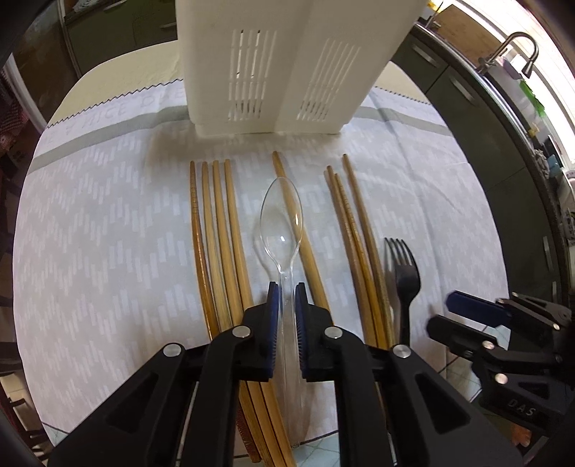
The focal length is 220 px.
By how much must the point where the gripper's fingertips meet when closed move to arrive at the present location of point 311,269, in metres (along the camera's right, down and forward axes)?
(0.017, -0.012, 0.015)

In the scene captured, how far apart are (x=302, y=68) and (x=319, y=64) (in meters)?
0.011

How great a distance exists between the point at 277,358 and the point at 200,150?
0.523 feet

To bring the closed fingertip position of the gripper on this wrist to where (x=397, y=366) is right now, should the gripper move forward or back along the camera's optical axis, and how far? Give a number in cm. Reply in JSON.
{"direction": "back", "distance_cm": 7.5}

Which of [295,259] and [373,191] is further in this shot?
[373,191]

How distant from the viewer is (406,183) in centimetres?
18.9

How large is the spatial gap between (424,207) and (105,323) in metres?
0.286

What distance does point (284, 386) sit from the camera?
11.9 centimetres

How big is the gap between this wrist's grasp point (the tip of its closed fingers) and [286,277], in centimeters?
1.3

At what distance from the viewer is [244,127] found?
158mm

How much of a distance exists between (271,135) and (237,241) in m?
0.096

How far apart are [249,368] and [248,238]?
0.293 ft

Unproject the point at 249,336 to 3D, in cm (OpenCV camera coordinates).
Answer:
(-1.4, 3.8, 7.7)

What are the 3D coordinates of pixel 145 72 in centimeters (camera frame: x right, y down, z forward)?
(-17.5, -20.4, 17.5)

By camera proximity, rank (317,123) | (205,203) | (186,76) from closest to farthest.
1. (186,76)
2. (205,203)
3. (317,123)

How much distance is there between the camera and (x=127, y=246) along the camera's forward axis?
0.404 feet

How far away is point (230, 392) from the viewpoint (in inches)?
2.02

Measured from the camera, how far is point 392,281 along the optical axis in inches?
6.12

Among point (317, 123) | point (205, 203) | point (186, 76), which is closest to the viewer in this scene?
point (186, 76)

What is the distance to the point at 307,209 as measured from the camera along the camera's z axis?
0.157 m

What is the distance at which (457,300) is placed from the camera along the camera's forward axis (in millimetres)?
129

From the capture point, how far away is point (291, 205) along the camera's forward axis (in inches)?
6.12

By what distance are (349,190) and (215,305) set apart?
0.131 m

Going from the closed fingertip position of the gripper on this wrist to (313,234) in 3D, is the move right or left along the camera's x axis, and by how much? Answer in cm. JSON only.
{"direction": "right", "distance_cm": 2.0}

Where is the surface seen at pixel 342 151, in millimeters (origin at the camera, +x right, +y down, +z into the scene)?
(51, -75, 182)

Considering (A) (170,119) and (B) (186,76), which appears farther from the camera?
(A) (170,119)
